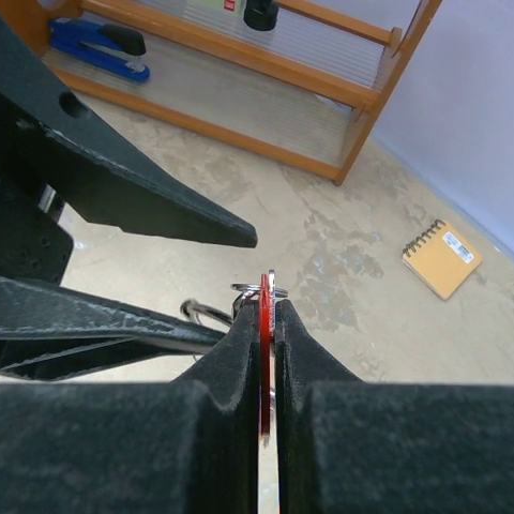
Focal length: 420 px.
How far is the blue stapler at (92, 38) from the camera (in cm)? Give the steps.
Real size ≈ 14.0 cm
Edges: (49, 21), (140, 58)
Size in the image = √((140 − 49)² + (58 − 21)²) = 98 px
Depth = focal length × real size ÷ size in the image = 420 × 14.0 ÷ 98 = 60.0 cm
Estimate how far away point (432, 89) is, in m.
0.602
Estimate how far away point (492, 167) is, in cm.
60.5
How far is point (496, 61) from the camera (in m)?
0.525
